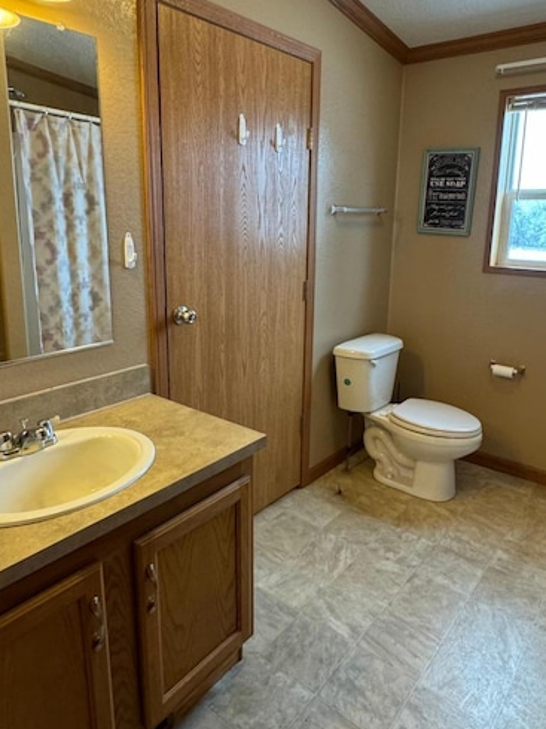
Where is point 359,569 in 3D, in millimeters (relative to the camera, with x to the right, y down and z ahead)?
(363, 830, 2155)

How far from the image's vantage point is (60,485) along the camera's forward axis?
143 cm

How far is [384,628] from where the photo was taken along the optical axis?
1854mm

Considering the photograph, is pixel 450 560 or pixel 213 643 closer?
pixel 213 643

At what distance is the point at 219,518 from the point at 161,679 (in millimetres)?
400

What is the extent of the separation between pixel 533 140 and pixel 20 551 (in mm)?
2789

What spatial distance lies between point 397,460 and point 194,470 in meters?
1.72

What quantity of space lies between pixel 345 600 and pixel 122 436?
111 centimetres

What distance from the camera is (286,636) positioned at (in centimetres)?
183

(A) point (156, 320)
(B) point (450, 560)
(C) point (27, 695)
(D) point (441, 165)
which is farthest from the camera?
(D) point (441, 165)

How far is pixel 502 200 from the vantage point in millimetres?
2621

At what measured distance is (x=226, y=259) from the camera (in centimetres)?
200

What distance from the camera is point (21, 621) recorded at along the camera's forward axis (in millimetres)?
1026

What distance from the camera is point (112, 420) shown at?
1.59 meters

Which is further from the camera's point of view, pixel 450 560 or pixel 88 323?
pixel 450 560

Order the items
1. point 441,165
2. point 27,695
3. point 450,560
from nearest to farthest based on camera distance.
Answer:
1. point 27,695
2. point 450,560
3. point 441,165

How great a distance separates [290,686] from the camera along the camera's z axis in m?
1.65

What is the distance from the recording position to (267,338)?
7.51 feet

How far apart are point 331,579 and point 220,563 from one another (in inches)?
30.8

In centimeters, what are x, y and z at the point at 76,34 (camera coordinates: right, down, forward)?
(-55, -93, 139)

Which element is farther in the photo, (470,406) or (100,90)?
(470,406)

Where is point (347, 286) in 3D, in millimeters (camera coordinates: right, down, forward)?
(415, -440, 2750)

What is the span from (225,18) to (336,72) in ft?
2.46
